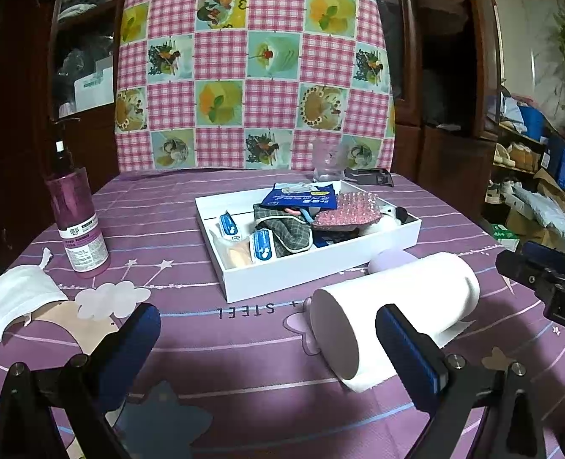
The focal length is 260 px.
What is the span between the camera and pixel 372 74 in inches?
20.68

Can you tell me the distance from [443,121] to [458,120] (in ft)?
0.204

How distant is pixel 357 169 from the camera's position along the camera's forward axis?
0.678m

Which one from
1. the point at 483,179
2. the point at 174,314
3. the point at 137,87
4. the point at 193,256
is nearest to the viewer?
the point at 174,314

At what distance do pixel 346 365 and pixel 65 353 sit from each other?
0.239 meters

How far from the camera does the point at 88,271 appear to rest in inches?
9.81

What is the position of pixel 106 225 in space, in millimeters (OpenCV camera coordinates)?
(-309, -8, 380)

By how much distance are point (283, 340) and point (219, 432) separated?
0.093 m

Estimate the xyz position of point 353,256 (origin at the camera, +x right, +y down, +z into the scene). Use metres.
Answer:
(0.079, 0.029, 0.279)

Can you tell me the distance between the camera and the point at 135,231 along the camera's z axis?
363mm

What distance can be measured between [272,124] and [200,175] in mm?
221

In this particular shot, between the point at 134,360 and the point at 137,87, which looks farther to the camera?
the point at 137,87

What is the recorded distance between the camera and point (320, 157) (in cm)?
53.3

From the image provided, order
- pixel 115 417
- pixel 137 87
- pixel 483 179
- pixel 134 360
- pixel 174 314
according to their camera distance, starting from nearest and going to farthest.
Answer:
pixel 134 360, pixel 115 417, pixel 174 314, pixel 137 87, pixel 483 179

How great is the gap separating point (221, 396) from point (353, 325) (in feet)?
0.337

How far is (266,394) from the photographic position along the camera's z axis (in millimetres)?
153

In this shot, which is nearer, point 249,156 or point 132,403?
point 132,403

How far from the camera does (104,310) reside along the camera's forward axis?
0.207 meters

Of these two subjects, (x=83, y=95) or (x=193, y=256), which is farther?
(x=83, y=95)

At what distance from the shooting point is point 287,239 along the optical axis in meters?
0.284

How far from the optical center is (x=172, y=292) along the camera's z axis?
24.5cm

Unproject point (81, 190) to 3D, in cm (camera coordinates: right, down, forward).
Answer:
(-22.4, -4.5, 22.3)

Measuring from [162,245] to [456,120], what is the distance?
0.837m
